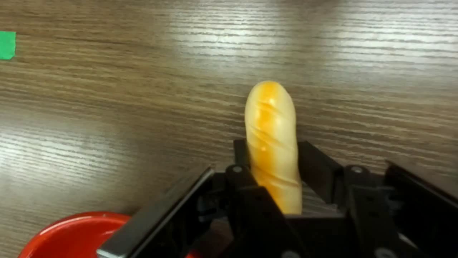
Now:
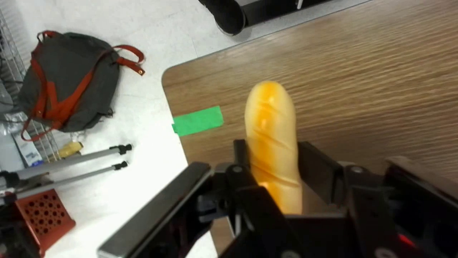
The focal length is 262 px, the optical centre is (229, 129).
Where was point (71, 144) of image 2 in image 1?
out of view
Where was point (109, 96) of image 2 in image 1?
hidden
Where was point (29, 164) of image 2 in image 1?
out of view
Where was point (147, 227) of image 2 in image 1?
on the gripper
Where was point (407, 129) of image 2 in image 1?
[222, 147]
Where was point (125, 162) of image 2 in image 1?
hidden
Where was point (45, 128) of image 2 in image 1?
out of view
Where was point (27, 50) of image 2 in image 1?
out of view
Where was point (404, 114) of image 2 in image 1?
[224, 125]
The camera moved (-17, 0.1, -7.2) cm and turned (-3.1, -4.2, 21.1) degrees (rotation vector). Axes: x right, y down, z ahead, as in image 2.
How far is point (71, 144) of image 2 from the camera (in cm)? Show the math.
In image 1: out of view, so can't triangulate
Estimated depth ≈ 113.1 cm
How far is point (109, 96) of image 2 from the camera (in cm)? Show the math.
In image 1: hidden, so can't triangulate
Estimated depth ≈ 101.1 cm
